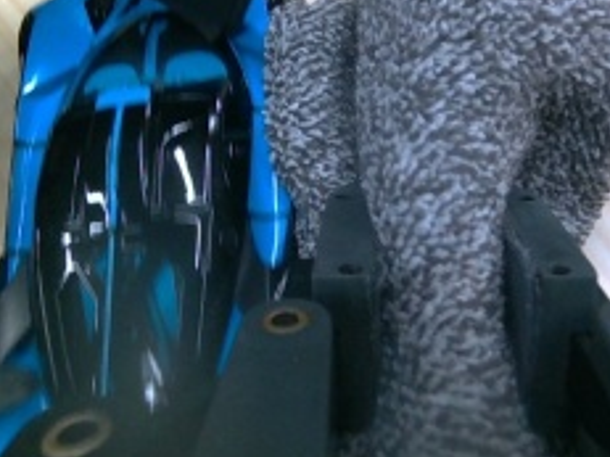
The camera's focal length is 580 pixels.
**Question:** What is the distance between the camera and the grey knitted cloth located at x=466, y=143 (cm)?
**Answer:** About 6.9 cm.

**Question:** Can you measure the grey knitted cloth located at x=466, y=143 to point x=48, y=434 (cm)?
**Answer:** My estimate is 5.4 cm.

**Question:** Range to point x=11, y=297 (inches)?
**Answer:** 4.7 in or so.

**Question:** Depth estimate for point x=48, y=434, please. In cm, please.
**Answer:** 5.8 cm, roughly.

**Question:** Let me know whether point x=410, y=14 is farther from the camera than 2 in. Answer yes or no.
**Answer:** yes

